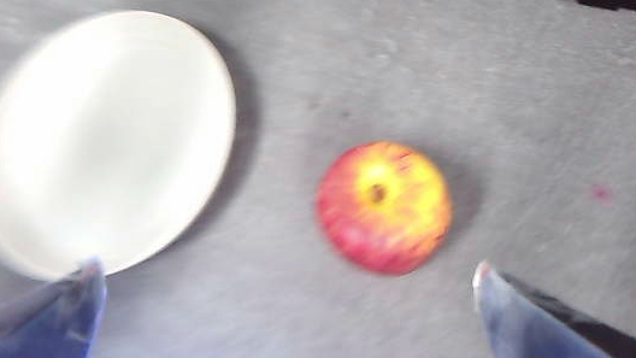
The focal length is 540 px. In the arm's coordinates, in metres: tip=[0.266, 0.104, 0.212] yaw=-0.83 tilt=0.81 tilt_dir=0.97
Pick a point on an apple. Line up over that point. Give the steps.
Apple: at (384, 206)
Spot straight below the gripper: (368, 354)
Gap right in the picture ≈ 0.017 m
Gap up in the picture ≈ 0.064 m
Picture right, in the arm's axes = (cos(yaw), sin(yaw)) = (cos(-0.83), sin(-0.83)) = (0.675, -0.738)
Picture up, in the arm's axes = (-sin(yaw), cos(yaw)) = (0.738, 0.675)
Move = gap right × picture right + gap up × picture up = 0.017 × (0.675, -0.738) + 0.064 × (0.738, 0.675) = (0.059, 0.031) m
Goal = tip + move = (0.266, 0.104) + (0.059, 0.031) = (0.325, 0.135) m
Length of the move = √(0.059² + 0.031²) = 0.067 m
Lined up to begin with (within 0.02 m)? 0.067 ≥ 0.02, so no
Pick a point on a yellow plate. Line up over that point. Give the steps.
Yellow plate: at (104, 141)
Spot straight below the gripper: (368, 354)
Gap right in the picture ≈ -0.191 m
Gap up in the picture ≈ 0.153 m
Picture right, in the arm's axes = (cos(yaw), sin(yaw)) = (cos(-0.83), sin(-0.83)) = (0.675, -0.738)
Picture up, in the arm's axes = (-sin(yaw), cos(yaw)) = (0.738, 0.675)
Move = gap right × picture right + gap up × picture up = -0.191 × (0.675, -0.738) + 0.153 × (0.738, 0.675) = (-0.016, 0.244) m
Goal = tip + move = (0.266, 0.104) + (-0.016, 0.244) = (0.250, 0.348) m
Length of the move = √((-0.016)² + 0.244²) = 0.245 m
Lined up to begin with (within 0.02 m)? 0.245 ≥ 0.02, so no
